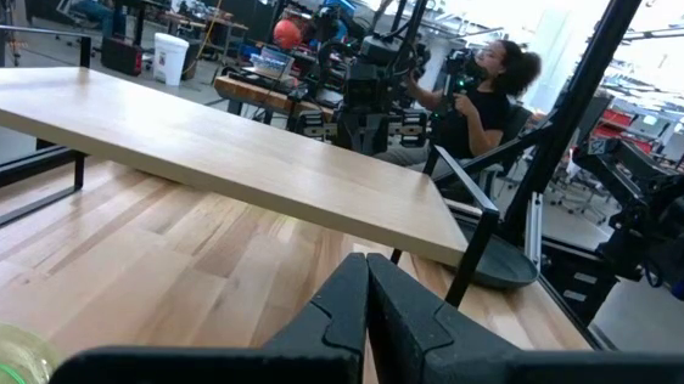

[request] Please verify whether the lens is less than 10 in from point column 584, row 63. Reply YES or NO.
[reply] NO
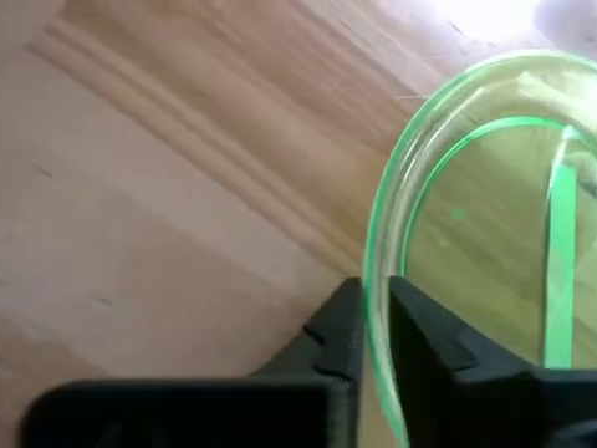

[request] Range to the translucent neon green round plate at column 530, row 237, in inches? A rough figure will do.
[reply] 5
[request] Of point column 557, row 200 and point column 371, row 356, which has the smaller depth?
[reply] point column 371, row 356
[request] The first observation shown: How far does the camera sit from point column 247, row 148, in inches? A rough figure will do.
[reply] 13
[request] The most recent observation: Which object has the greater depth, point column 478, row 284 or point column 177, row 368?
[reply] point column 478, row 284
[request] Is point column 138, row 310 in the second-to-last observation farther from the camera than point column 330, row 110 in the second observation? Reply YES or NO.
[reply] YES
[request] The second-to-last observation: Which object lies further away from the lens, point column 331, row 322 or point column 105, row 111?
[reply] point column 105, row 111
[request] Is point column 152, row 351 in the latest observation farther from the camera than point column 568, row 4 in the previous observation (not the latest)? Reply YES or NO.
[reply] NO
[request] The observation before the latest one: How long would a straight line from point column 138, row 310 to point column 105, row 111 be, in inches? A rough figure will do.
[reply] 7
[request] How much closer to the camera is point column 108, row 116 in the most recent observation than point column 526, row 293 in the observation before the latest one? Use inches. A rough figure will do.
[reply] 19
